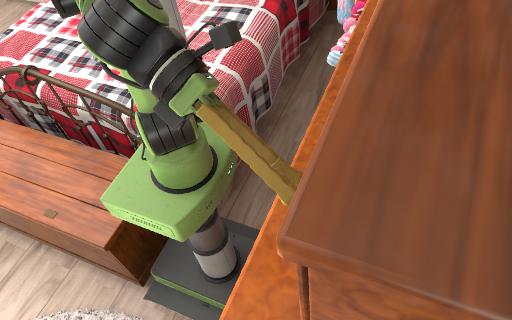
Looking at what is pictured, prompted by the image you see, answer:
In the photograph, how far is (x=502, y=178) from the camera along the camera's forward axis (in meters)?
0.182

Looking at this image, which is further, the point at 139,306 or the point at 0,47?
the point at 0,47

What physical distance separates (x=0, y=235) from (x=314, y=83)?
7.237ft

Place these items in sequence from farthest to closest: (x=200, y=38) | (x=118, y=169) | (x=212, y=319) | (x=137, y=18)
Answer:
(x=200, y=38) → (x=118, y=169) → (x=212, y=319) → (x=137, y=18)

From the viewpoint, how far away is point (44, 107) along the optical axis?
1.941m

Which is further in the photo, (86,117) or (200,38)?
(200,38)

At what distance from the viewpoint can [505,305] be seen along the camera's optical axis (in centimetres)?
14.9

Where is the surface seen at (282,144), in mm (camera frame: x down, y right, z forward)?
(-98, 167, 2453)

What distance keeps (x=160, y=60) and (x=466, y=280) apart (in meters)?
0.350

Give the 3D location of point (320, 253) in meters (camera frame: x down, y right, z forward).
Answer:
(0.041, 0.028, 0.171)

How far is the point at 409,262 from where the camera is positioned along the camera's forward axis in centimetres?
16.3

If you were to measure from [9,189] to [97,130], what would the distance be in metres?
0.491

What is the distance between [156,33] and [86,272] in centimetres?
197.8

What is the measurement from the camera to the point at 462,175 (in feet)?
0.610

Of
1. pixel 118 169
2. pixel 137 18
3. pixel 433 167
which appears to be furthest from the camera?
pixel 118 169

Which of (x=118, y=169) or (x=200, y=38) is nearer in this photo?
(x=118, y=169)

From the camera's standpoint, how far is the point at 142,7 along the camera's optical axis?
39.6 centimetres

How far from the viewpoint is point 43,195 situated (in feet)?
5.837

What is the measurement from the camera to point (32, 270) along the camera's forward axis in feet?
6.939

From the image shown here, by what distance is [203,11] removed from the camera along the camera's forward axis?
2300 mm

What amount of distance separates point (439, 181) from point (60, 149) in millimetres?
2062

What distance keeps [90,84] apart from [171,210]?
122.4 cm

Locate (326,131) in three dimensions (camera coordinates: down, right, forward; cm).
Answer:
(-1.6, 3.9, 21.4)
